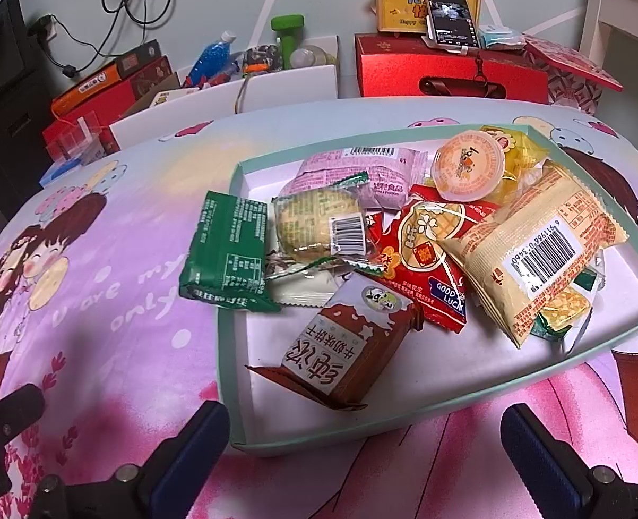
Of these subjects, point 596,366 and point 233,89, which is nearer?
point 596,366

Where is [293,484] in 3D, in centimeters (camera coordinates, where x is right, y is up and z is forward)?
(-1.5, -10.4, 12.7)

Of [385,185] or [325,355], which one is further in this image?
[385,185]

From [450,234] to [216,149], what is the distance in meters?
0.30

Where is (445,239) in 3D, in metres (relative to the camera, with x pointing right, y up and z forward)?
(0.064, 0.011, 0.158)

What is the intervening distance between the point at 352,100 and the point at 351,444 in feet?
1.36

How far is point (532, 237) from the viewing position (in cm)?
12.5

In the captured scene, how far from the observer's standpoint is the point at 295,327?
18.6 centimetres

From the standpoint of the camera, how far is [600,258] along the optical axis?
5.57 inches

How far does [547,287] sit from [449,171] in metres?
0.10

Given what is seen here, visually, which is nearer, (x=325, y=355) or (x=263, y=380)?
(x=325, y=355)

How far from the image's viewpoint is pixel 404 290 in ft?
0.56

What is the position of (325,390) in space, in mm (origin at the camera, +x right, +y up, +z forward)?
(2, -57, 135)

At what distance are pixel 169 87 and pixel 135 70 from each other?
11.2 centimetres

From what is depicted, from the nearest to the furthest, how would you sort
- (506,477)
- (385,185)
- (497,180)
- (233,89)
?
(506,477) → (497,180) → (385,185) → (233,89)

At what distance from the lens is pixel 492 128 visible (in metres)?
0.23

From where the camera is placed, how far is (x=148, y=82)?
1.961 ft

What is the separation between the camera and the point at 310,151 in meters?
0.28

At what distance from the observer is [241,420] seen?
0.475 ft

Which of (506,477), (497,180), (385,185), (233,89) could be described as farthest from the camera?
(233,89)

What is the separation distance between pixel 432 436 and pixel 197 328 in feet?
0.50

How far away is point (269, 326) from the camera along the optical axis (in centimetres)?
18.9

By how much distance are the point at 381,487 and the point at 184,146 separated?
42.8cm
